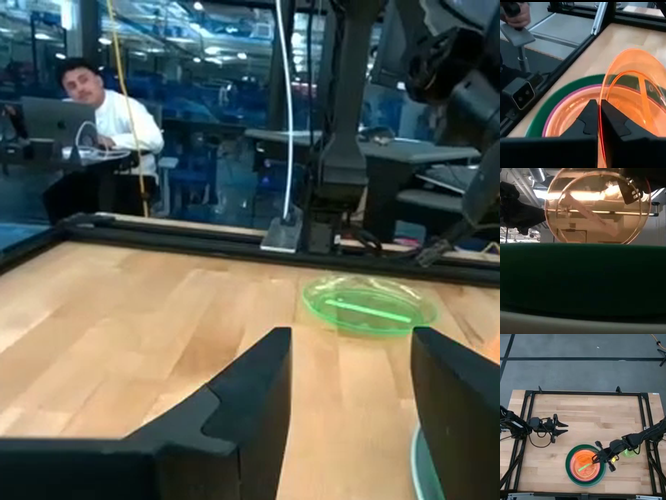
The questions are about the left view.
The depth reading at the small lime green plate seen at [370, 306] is 55.2 centimetres.
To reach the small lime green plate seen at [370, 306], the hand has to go right.
